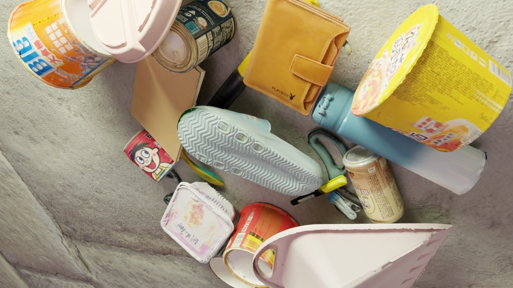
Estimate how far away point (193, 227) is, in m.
0.726
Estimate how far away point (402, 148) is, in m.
0.451
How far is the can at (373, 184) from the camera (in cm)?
54.6
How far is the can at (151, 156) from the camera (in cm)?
72.7
